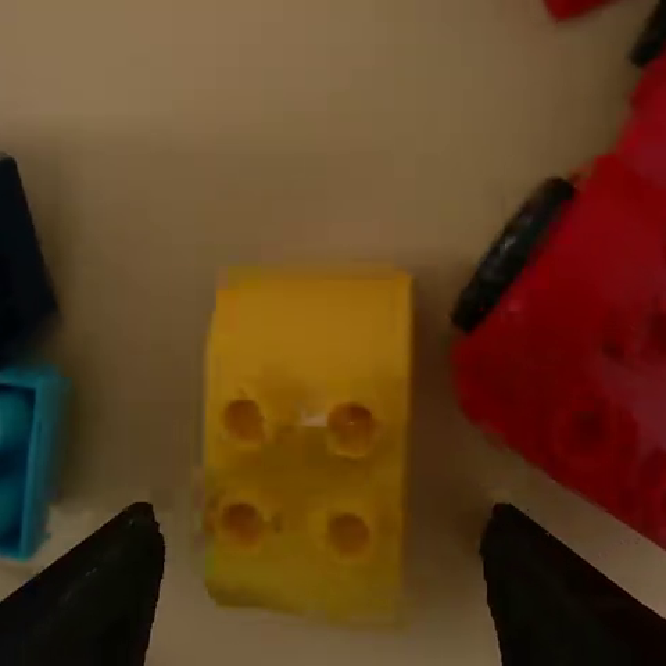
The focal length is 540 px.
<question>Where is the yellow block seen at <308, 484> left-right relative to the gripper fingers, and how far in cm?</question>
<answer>0.2 left</answer>
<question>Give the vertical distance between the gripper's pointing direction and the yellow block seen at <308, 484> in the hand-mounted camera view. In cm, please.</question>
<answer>1.6 up</answer>
